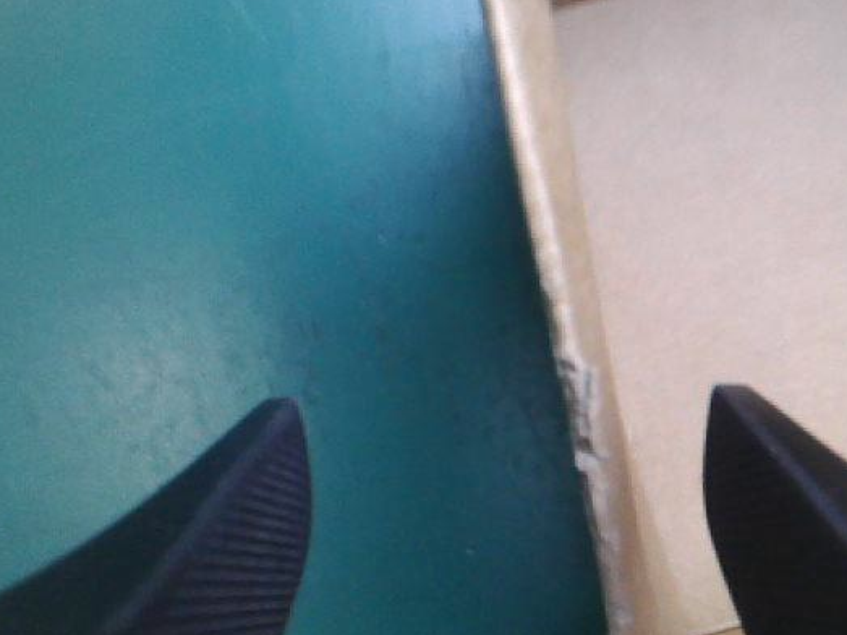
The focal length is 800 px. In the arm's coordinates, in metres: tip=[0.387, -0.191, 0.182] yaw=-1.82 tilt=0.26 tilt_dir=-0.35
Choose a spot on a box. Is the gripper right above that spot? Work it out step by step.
Box: pixel (761, 89)
Going straight down, the gripper lands at: (493, 313)
Error right in the image ≈ 0.074 m
Error up in the image ≈ 0.059 m
Image right, in the arm's axes = (cos(yaw), sin(yaw)) = (cos(-1.82), sin(-1.82)) = (-0.247, -0.969)
Image up, in the arm's axes = (-sin(yaw), cos(yaw)) = (0.969, -0.247)
Move = error right · image right + error up · image up = 0.074 · (-0.247, -0.969) + 0.059 · (0.969, -0.247) = (0.039, -0.086) m
Target = tip + move = (0.387, -0.191) + (0.039, -0.086) = (0.426, -0.277) m
Distance to move = √(0.039² + (-0.086)²) = 0.094 m
Lined up (within 0.02 m)? 0.094 ≥ 0.02, so no
